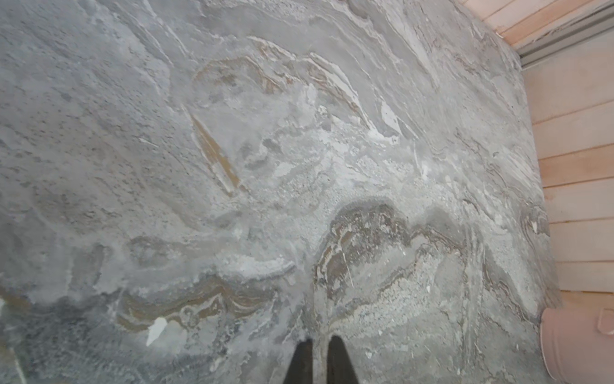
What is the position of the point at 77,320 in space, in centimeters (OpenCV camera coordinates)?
(-10.4, 5.4, 14.7)

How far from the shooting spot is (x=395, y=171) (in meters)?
0.290

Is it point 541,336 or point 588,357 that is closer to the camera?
point 588,357

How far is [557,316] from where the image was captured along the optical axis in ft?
1.387

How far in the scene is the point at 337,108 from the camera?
0.258 metres

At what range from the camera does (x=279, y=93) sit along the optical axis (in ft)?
0.742

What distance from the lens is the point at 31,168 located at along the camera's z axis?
14.4 centimetres

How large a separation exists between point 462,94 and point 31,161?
16.81 inches

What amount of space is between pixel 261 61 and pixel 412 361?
0.261 metres

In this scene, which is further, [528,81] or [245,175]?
[528,81]

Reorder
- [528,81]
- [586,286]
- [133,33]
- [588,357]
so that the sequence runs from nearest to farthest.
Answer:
[133,33] → [588,357] → [586,286] → [528,81]

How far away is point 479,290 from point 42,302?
1.237 feet

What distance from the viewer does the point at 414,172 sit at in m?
0.307

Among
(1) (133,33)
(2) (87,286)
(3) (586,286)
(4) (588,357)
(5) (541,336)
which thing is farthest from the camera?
(3) (586,286)

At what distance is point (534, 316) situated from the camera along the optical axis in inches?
16.47

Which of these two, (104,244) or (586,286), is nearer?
(104,244)

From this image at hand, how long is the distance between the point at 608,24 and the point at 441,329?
1.905ft

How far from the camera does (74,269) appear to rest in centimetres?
14.8

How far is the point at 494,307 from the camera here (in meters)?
0.360

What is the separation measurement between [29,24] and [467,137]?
412 millimetres

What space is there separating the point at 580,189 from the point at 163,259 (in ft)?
2.209

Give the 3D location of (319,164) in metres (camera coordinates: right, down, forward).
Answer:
(0.010, -0.021, 0.238)

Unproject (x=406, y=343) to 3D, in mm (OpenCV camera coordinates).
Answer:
(86, 120, 266)
